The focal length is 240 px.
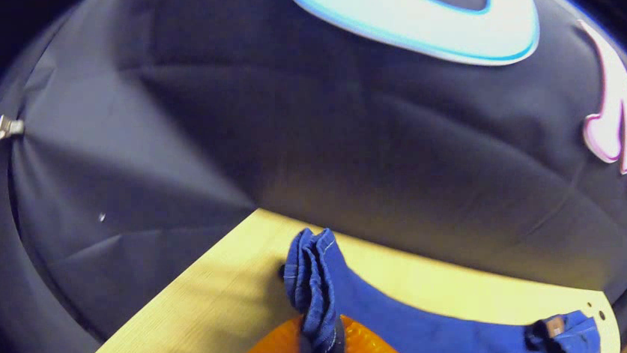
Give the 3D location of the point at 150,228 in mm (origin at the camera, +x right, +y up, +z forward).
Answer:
(-303, -95, 358)

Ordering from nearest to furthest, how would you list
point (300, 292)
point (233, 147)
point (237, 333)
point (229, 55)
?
point (300, 292)
point (237, 333)
point (229, 55)
point (233, 147)

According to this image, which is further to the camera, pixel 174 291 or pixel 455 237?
pixel 455 237

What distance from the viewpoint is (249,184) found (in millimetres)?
392

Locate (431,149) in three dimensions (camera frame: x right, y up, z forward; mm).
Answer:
(137, 40, 258)

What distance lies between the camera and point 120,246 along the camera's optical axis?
0.315 m

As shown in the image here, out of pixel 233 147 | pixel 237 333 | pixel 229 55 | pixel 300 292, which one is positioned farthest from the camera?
pixel 233 147

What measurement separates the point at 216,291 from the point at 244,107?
26.7cm

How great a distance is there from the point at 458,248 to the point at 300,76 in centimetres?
37.9

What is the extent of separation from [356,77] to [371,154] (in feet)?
0.356

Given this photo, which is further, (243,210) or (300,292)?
(243,210)

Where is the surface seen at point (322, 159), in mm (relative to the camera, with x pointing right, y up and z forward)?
(12, 26, 320)

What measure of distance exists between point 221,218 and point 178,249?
0.339ft

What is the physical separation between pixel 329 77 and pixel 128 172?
1.156ft

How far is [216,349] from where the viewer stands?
0.162 m

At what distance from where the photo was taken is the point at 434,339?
17.6cm

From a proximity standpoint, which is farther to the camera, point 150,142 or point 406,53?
point 150,142

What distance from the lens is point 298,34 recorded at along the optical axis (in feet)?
0.724

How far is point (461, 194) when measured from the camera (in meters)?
0.280

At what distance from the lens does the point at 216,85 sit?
28.5 centimetres

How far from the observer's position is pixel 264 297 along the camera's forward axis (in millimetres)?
245

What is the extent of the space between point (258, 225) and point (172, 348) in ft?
0.864

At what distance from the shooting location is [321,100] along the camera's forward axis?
0.266 m
